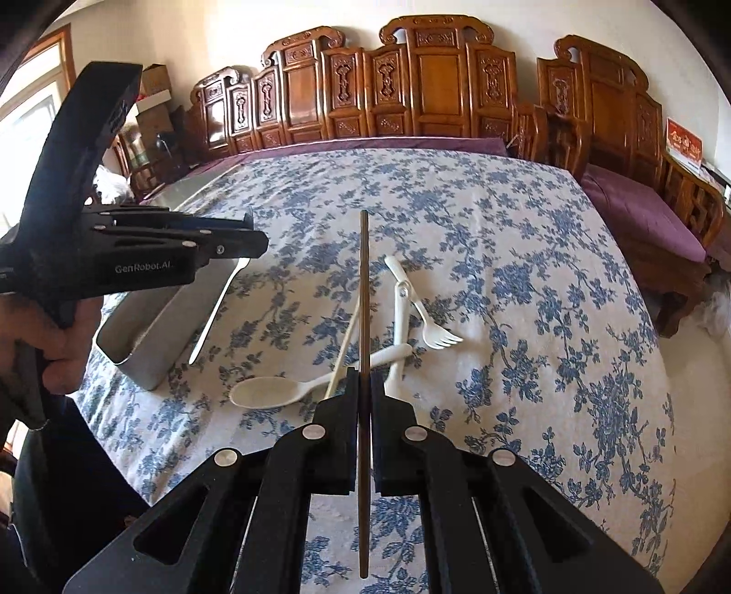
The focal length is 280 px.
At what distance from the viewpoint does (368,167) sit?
21.78 inches

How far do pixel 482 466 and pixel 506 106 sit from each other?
1348 millimetres

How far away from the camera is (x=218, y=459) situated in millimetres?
64

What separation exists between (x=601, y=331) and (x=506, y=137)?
3.721 feet

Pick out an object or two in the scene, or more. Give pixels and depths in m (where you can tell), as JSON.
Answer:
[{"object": "dark brown chopstick", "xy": [364, 292]}, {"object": "white spoon", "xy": [273, 392], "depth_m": 0.217}, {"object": "pale chopstick", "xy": [345, 347], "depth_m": 0.242}, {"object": "white ladle", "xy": [399, 320], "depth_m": 0.257}, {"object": "white fork", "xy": [432, 329], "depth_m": 0.247}, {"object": "metal tray", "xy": [151, 333], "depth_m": 0.229}]

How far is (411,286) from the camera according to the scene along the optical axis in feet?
0.911

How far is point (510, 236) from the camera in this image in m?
0.330

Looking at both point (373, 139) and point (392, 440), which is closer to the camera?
point (392, 440)

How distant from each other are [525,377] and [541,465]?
7.7cm

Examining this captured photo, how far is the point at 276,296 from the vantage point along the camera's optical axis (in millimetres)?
311

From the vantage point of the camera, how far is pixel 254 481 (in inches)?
2.59

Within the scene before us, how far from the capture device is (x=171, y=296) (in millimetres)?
348

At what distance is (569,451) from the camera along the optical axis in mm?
151

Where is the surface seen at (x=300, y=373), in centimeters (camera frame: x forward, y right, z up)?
(23.9, -5.6, -5.7)

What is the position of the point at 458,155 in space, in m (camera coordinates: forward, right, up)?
(0.560, 0.221, 0.357)

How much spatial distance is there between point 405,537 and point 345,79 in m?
1.562

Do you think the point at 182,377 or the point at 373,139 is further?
the point at 373,139

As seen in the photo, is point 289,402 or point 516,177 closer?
point 289,402
